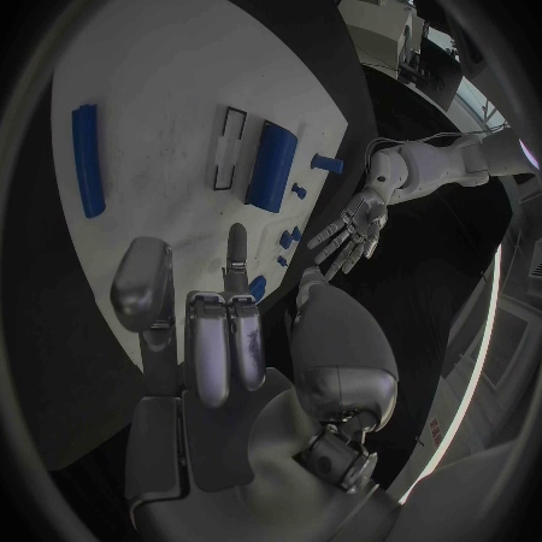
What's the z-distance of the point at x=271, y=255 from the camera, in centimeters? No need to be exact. 32 cm.
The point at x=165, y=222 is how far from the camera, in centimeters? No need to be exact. 12 cm.
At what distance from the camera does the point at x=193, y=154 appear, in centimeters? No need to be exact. 11 cm.
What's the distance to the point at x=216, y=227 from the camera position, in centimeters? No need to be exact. 17 cm.
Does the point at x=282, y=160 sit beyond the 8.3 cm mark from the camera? Yes.
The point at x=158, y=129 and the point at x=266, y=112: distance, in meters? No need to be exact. 0.10 m.
